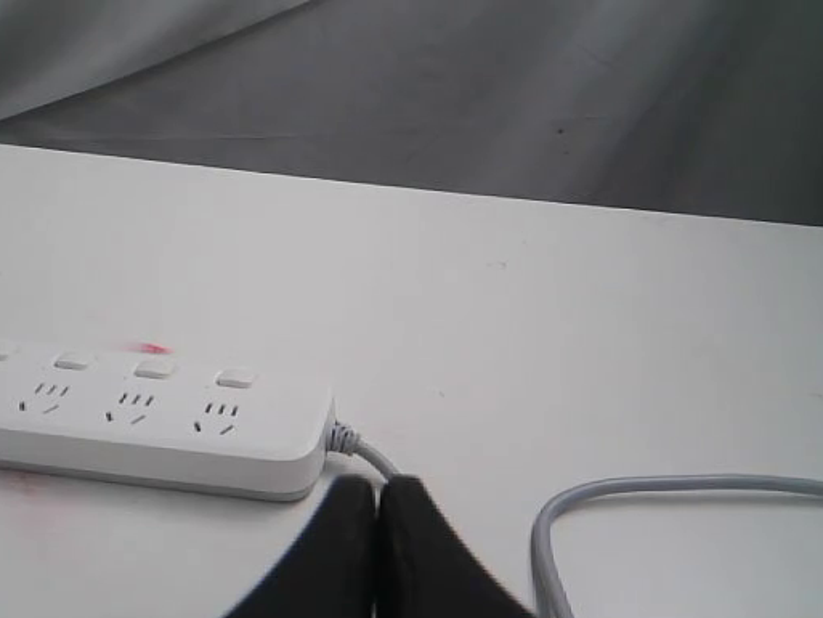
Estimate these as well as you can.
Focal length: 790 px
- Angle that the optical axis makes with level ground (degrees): 30
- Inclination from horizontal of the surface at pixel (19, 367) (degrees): 2
